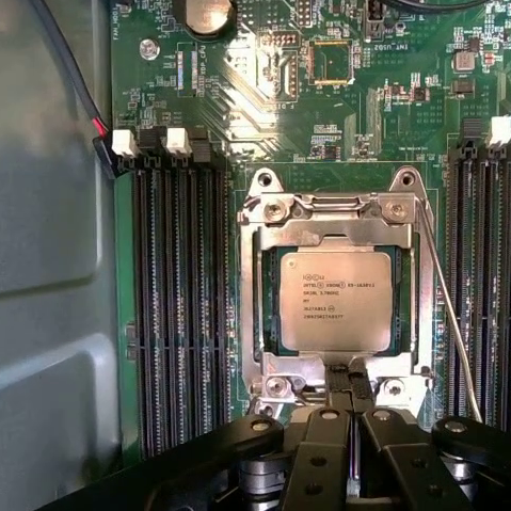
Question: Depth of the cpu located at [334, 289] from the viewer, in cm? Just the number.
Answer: 15.9

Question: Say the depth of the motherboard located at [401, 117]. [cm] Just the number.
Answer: 16.2

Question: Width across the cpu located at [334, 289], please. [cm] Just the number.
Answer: 4.2

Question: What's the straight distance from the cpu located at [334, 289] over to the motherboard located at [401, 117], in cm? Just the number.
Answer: 7.1

